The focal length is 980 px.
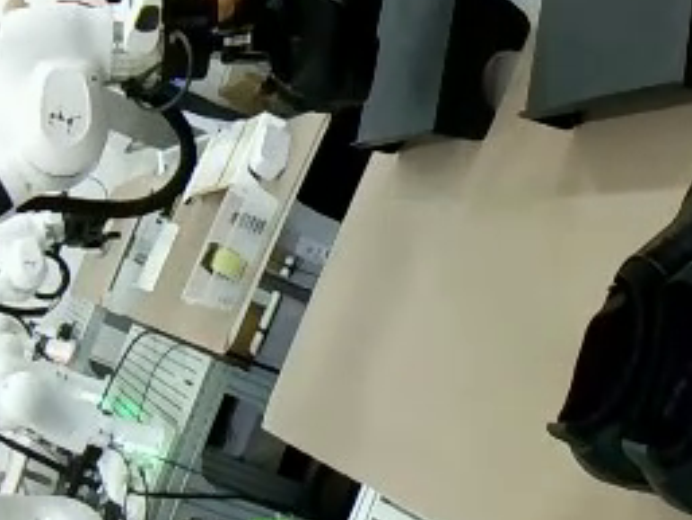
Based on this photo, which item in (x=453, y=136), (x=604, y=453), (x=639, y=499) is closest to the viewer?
(x=604, y=453)

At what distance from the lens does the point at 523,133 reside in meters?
0.966

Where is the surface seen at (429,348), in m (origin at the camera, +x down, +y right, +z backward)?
(0.086, 0.080, -0.947)

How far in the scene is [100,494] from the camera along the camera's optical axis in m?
2.230

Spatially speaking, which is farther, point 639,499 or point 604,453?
point 639,499

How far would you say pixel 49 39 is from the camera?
3.099 ft

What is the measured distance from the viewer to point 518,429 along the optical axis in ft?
2.501

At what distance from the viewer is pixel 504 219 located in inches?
36.53

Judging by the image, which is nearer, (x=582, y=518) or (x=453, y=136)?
(x=582, y=518)

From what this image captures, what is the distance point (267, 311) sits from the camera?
222.6 centimetres

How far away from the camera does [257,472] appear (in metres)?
2.307

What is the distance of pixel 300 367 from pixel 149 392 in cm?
134.3

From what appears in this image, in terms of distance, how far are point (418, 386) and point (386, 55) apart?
0.426m

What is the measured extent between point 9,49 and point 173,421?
4.524 feet

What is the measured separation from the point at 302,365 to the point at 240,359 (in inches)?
36.82

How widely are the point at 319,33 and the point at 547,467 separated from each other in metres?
0.529

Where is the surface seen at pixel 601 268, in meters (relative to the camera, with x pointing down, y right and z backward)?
(0.006, 0.202, -0.755)

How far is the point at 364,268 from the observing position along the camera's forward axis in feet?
3.856

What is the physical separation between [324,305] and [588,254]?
1.695 ft

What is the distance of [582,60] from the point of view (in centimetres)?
77.5

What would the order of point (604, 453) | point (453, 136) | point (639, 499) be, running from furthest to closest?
point (453, 136) > point (639, 499) > point (604, 453)

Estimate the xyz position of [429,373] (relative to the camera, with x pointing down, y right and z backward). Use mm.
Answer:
(108, 78, -926)
